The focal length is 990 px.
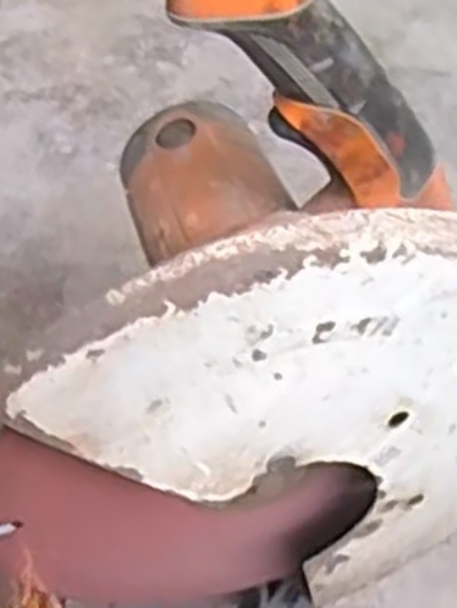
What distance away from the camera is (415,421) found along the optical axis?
52.1cm

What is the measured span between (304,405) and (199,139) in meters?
0.23

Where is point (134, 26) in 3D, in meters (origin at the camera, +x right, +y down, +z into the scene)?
(-0.136, -0.408, 1.422)

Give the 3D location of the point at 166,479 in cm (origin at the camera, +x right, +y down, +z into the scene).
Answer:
(-3.0, 8.1, 47.8)

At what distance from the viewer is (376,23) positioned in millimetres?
1470

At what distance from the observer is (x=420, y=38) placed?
145.6cm

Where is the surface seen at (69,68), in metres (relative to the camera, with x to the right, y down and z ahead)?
(-0.228, -0.341, 1.396)

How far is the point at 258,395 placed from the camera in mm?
461

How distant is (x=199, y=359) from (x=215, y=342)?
0.039 ft

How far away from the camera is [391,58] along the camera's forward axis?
1.41 m

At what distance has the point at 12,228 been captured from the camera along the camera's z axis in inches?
46.23

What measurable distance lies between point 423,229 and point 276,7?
4.54 inches

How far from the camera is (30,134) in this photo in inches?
50.88

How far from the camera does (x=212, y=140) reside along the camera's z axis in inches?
25.41

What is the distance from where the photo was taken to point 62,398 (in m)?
0.43
